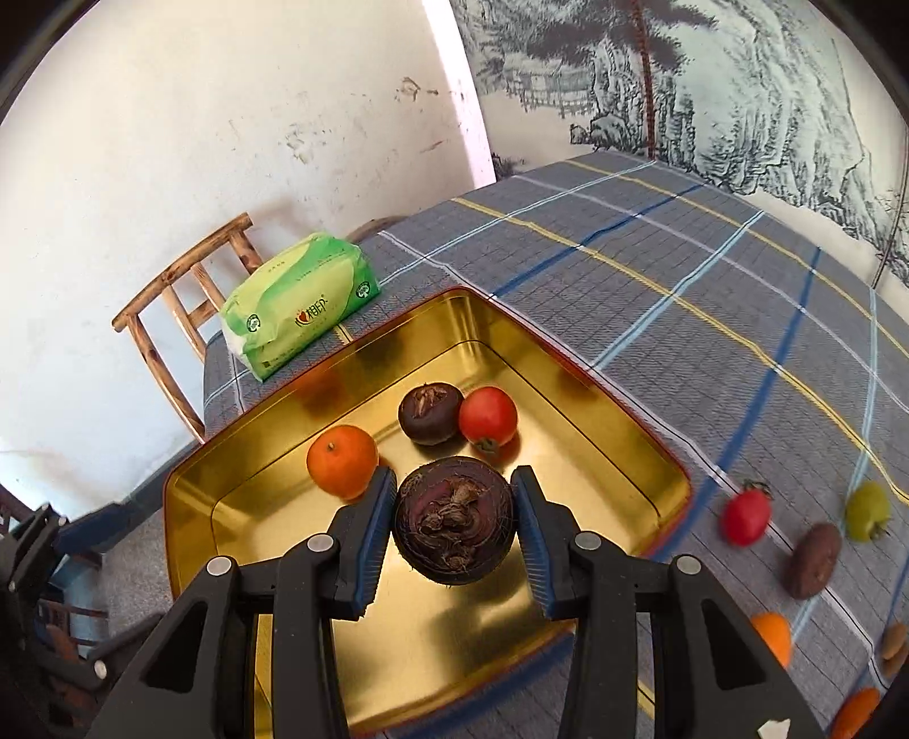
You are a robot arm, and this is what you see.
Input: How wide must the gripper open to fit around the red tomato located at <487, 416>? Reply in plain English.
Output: 3.0 cm
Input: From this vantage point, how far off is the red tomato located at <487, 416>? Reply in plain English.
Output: Estimated at 17.2 cm.
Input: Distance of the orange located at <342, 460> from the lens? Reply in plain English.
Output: That's 16.7 cm.
